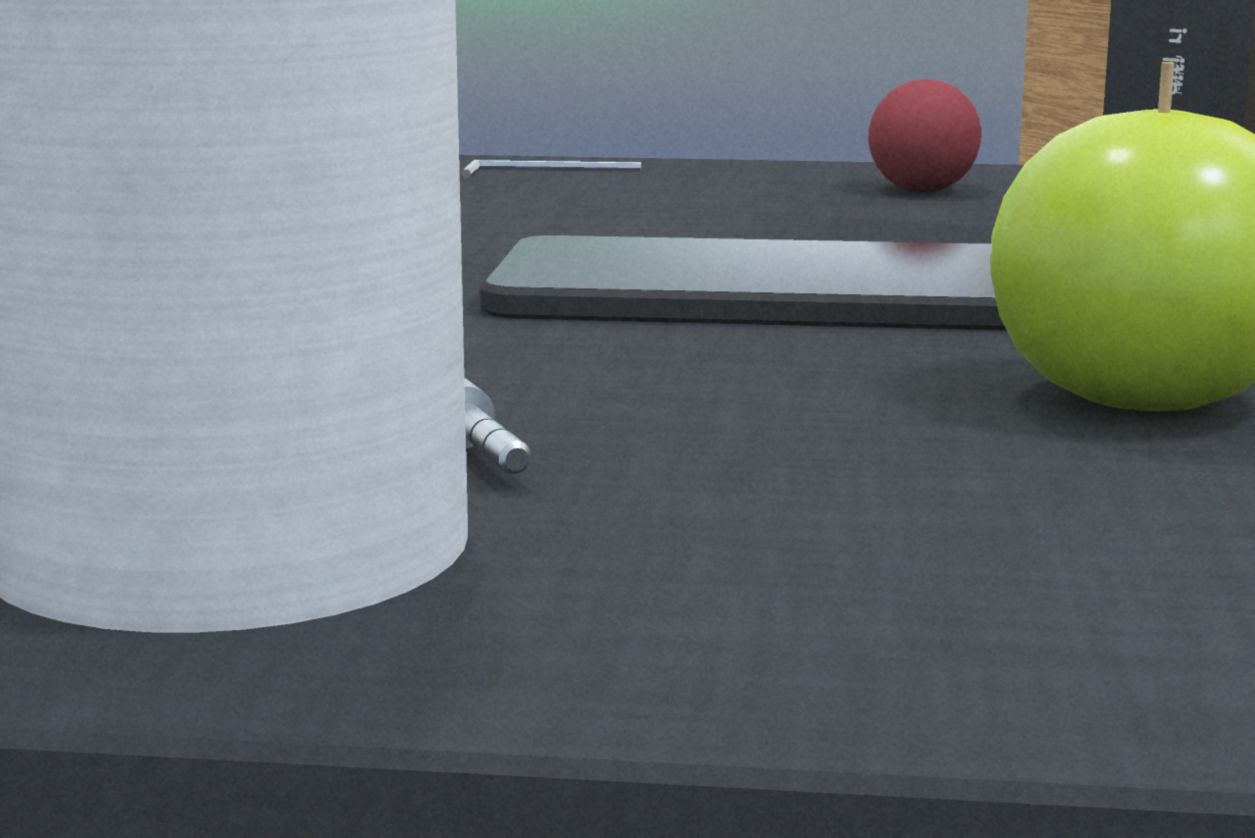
1. Is the hex key at pixel (550, 166) in front of the phone at pixel (745, 282), as seen from the camera? (yes/no)
no
2. The ball at pixel (925, 135) and the spot at pixel (523, 447): which is further from the camera?
ball at pixel (925, 135)
3. How far would I have to move to get from the ball at pixel (925, 135) to the spot at pixel (416, 829) in a straight line (inches)? No need to be exact. Just the number.
18
4. The spot at pixel (416, 829) and the spot at pixel (466, 159): how much farther off is the second one (inches)? No need to be exact. Just the number.
20
5. What's the depth to the spot at pixel (25, 435) (inches)? No need to be exact. Just the number.
11
